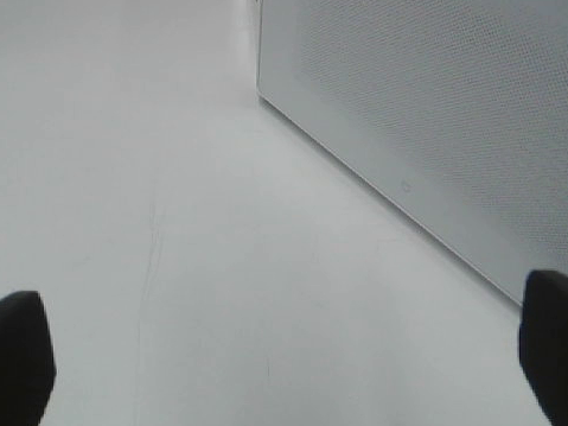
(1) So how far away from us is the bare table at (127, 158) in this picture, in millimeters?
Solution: 498 mm
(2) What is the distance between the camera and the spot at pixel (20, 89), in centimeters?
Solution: 54.6 cm
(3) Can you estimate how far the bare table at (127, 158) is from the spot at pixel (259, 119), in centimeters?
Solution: 12.3 cm
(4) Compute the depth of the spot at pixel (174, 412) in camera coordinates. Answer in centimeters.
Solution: 37.0 cm
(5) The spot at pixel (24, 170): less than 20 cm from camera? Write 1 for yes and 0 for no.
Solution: 0
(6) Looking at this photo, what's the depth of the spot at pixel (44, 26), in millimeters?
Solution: 607 mm
